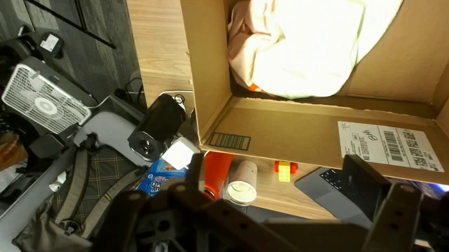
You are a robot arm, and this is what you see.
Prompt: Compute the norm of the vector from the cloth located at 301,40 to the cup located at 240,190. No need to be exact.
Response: 47 cm.

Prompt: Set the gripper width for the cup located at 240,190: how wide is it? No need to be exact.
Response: 8 cm.

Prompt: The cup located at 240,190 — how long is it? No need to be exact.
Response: 14 cm.

